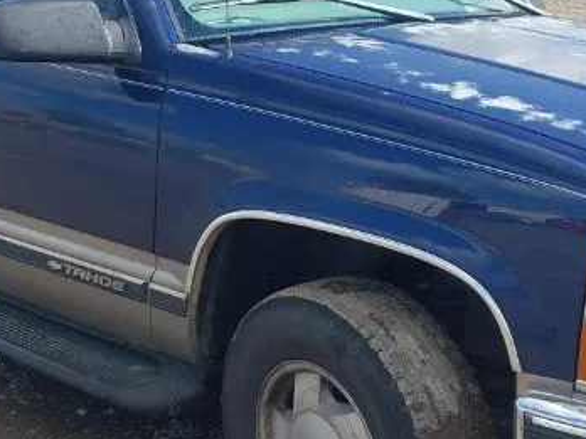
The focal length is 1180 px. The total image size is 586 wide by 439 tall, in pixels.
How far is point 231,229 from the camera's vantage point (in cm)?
326

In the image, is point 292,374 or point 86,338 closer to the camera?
point 292,374

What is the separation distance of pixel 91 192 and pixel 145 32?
51 centimetres

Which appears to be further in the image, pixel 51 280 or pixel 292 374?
pixel 51 280

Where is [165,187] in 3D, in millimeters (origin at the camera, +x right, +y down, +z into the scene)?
(-355, -90, 3314)

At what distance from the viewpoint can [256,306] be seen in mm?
3152

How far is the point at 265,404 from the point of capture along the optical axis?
3217mm

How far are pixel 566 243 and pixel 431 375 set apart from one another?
0.50m

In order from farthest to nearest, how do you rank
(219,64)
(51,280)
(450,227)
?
(51,280) > (219,64) > (450,227)

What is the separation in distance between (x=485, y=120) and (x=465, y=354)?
672 millimetres

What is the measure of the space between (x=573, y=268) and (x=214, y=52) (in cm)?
126

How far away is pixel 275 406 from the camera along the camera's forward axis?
324 cm

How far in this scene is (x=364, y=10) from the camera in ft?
12.1

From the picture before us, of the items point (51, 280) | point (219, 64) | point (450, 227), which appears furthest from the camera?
point (51, 280)

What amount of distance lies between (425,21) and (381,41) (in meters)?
0.37

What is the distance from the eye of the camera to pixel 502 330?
2644 millimetres

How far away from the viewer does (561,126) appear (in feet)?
8.87

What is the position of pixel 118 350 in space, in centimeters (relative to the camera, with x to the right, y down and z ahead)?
(-55, 41, 376)

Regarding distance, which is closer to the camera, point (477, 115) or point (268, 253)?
point (477, 115)

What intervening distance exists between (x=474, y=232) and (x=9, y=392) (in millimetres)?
2555

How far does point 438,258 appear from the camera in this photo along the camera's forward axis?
2.71m

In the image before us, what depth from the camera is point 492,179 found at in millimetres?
2622

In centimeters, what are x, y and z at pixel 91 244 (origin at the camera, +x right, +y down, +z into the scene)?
(-61, 8, 360)
